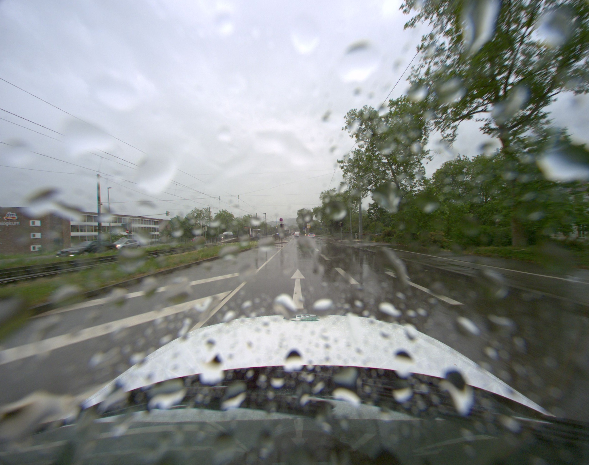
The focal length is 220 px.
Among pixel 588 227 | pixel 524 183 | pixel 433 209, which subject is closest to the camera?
pixel 588 227

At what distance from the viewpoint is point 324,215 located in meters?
66.3

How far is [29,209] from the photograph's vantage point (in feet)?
241

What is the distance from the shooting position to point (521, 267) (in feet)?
24.9

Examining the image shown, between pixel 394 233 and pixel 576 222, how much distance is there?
1516 cm

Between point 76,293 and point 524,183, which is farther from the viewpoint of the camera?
point 524,183

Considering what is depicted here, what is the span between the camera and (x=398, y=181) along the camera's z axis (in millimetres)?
20018

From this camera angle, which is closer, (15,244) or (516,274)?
(516,274)

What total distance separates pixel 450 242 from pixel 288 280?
12.4 metres

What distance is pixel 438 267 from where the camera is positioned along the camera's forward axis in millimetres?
8476

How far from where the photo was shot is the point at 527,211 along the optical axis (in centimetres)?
1009

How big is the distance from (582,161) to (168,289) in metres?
15.9

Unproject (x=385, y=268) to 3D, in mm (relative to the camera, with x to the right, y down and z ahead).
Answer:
(3618, 1548, 9224)

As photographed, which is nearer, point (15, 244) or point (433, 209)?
point (433, 209)

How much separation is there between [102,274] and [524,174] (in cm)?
1723

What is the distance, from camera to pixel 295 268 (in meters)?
9.60

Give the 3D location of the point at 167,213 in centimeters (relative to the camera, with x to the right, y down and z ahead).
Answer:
(-2294, -300, 3866)

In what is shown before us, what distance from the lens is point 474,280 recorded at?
6652 millimetres

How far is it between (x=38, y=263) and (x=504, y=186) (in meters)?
24.9

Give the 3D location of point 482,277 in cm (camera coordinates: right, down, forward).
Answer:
(544, 136, 653)

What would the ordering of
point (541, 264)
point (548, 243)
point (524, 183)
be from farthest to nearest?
1. point (548, 243)
2. point (524, 183)
3. point (541, 264)

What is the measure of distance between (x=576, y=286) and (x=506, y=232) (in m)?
7.24

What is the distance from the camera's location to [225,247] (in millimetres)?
18428
